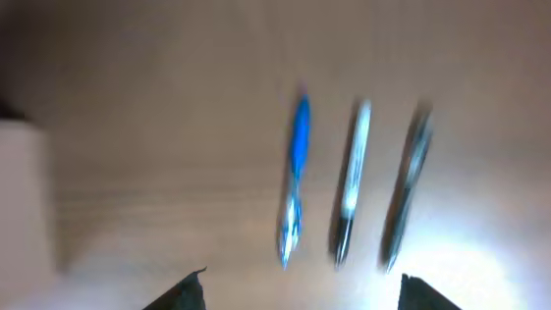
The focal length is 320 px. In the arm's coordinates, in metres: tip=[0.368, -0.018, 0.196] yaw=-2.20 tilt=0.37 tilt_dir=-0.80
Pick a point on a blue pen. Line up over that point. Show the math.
Blue pen: at (296, 177)
Spot straight below the gripper: (290, 199)
Error right in the image ≈ 0.006 m
Error up in the image ≈ 0.021 m
Image right, in the arm's axes = (cos(yaw), sin(yaw)) = (cos(-2.20), sin(-2.20)) = (-0.589, -0.808)
Image up, in the arm's axes = (-sin(yaw), cos(yaw)) = (0.808, -0.589)
Move = error right · image right + error up · image up = 0.006 · (-0.589, -0.808) + 0.021 · (0.808, -0.589) = (0.013, -0.017) m
Target = tip + move = (0.368, -0.018) + (0.013, -0.017) = (0.381, -0.035) m
Distance to move = √(0.013² + (-0.017)²) = 0.021 m
Lined up already (within 0.02 m)? 0.021 ≥ 0.02, so no
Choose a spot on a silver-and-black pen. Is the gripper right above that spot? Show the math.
Silver-and-black pen: at (352, 181)
Spot straight below the gripper: (290, 199)
Error right in the image ≈ 0.057 m
Error up in the image ≈ 0.017 m
Image right, in the arm's axes = (cos(yaw), sin(yaw)) = (cos(-2.20), sin(-2.20)) = (-0.589, -0.808)
Image up, in the arm's axes = (-sin(yaw), cos(yaw)) = (0.808, -0.589)
Move = error right · image right + error up · image up = 0.057 · (-0.589, -0.808) + 0.017 · (0.808, -0.589) = (-0.020, -0.056) m
Target = tip + move = (0.368, -0.018) + (-0.020, -0.056) = (0.348, -0.074) m
Distance to move = √((-0.020)² + (-0.056)²) = 0.059 m
Lined up (within 0.02 m)? 0.059 ≥ 0.02, so no
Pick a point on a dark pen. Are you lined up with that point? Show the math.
Dark pen: at (408, 186)
Spot straight below the gripper: (290, 199)
Error right in the image ≈ 0.114 m
Error up in the image ≈ 0.012 m
Image right, in the arm's axes = (cos(yaw), sin(yaw)) = (cos(-2.20), sin(-2.20)) = (-0.589, -0.808)
Image up, in the arm's axes = (-sin(yaw), cos(yaw)) = (0.808, -0.589)
Move = error right · image right + error up · image up = 0.114 · (-0.589, -0.808) + 0.012 · (0.808, -0.589) = (-0.057, -0.099) m
Target = tip + move = (0.368, -0.018) + (-0.057, -0.099) = (0.311, -0.117) m
Distance to move = √((-0.057)² + (-0.099)²) = 0.114 m
Lined up (within 0.02 m)? 0.114 ≥ 0.02, so no
